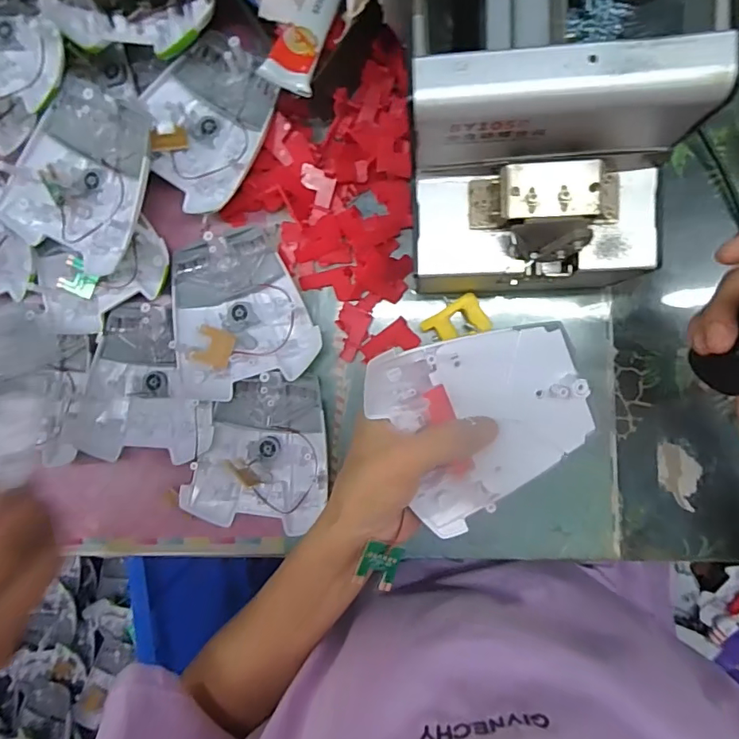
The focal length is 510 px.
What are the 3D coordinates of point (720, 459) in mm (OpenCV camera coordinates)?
(231, 59, 334)

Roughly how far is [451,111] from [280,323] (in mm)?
190

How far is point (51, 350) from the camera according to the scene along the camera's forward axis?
0.361 metres

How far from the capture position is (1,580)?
0.775 feet

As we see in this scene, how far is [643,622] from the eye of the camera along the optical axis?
335mm

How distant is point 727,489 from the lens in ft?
1.092

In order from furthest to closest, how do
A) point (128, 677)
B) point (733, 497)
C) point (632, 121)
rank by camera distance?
point (733, 497), point (128, 677), point (632, 121)

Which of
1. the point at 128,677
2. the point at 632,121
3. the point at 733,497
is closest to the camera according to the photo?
the point at 632,121

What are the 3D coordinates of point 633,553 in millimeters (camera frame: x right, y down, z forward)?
(178, 124, 341)

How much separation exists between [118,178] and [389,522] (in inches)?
11.01

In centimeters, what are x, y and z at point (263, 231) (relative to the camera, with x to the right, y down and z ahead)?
(-7.4, -9.6, 35.4)

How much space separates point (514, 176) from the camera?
0.785 feet

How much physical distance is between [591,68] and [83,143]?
308mm

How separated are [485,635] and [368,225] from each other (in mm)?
260

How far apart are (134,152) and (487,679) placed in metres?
0.372

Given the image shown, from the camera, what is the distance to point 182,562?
0.527 metres

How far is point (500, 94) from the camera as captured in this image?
203mm

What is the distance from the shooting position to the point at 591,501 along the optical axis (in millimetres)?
342

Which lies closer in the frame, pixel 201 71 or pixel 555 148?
pixel 555 148

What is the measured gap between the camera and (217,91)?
0.341 metres

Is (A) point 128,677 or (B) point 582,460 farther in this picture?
(B) point 582,460

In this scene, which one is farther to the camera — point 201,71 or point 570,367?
point 201,71

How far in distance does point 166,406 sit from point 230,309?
0.083m
